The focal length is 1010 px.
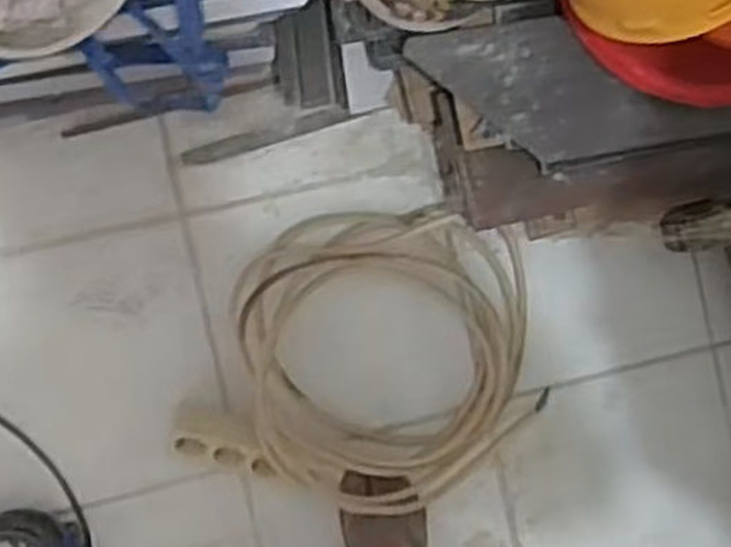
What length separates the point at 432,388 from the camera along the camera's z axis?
1.233 metres

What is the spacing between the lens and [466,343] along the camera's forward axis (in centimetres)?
123.7

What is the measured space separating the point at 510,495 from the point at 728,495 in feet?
0.934

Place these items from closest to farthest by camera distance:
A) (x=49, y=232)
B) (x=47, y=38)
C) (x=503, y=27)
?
(x=47, y=38), (x=503, y=27), (x=49, y=232)

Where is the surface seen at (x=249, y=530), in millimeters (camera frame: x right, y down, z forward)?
(-138, 306, 1208)

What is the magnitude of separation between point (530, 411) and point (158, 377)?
45.6cm

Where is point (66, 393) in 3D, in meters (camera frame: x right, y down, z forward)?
(-0.349, 0.139, 1.177)

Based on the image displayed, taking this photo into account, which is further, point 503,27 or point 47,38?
point 503,27

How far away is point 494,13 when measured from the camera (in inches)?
41.62

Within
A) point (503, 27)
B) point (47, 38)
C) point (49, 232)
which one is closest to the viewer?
point (47, 38)

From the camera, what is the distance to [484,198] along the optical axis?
3.728ft

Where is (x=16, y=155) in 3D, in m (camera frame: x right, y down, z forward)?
(-0.402, -0.136, 1.149)

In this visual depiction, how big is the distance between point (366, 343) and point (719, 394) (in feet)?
1.500

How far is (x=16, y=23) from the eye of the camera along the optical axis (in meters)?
0.711

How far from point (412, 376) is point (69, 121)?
1.653 ft

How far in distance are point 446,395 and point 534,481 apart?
0.157m

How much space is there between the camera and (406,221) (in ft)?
3.955

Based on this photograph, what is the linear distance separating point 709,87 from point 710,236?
169 mm

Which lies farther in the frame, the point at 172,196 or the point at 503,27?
the point at 172,196

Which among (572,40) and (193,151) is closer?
(572,40)

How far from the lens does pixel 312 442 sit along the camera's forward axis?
3.835 ft

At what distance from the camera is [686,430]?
1.297m

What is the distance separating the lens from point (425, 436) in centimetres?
123.2
